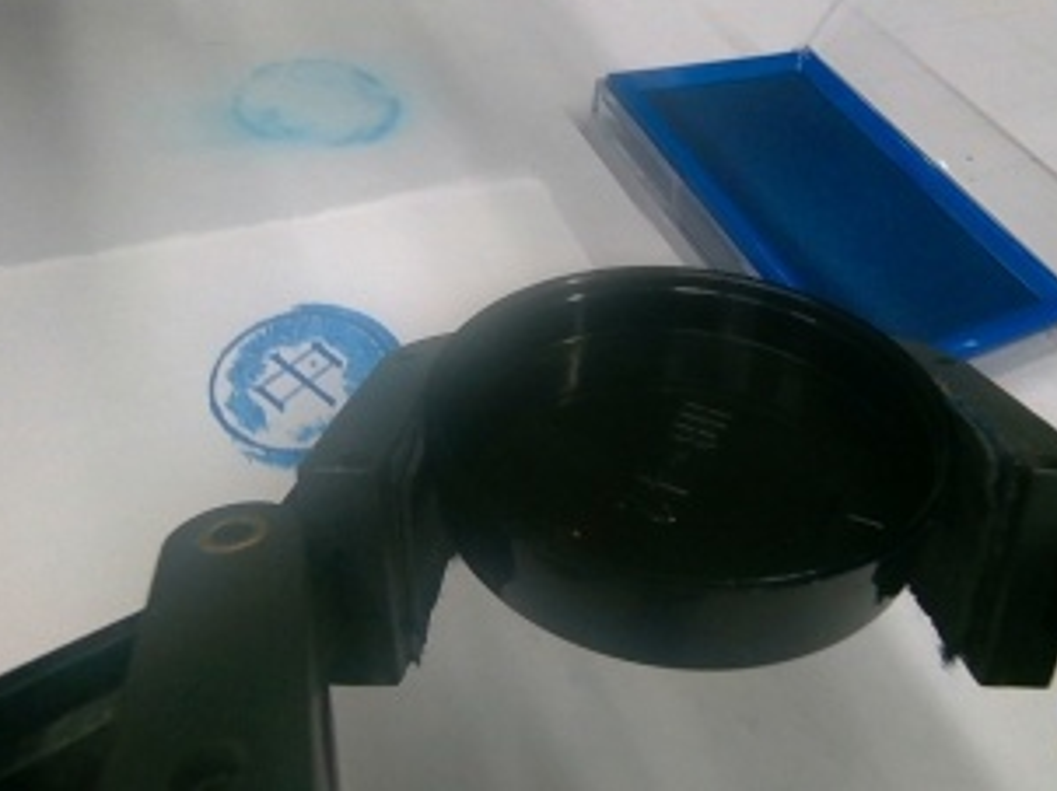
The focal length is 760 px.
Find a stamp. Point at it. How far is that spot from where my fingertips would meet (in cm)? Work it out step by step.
Where the fingertips would meet: pixel (664, 414), depth ≈ 11.2 cm
Stamp: pixel (299, 362), depth ≈ 17.3 cm
Forward = object depth - fingertip depth = 17.3 - 11.2 = 6.1 cm
Right of the fingertips ≈ -7.8 cm
Down from the fingertips ≈ -0.8 cm
Straight-line distance = √(forward² + right² + down²) = √(6.1² + (-7.8)² + (-0.8)²) = 9.9 cm
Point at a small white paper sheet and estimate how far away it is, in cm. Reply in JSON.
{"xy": [89, 446], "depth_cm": 15.3}
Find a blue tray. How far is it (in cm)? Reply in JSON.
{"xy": [831, 204], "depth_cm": 22.0}
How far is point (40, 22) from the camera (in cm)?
23.3
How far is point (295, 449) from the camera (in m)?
0.160
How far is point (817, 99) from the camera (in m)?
0.255
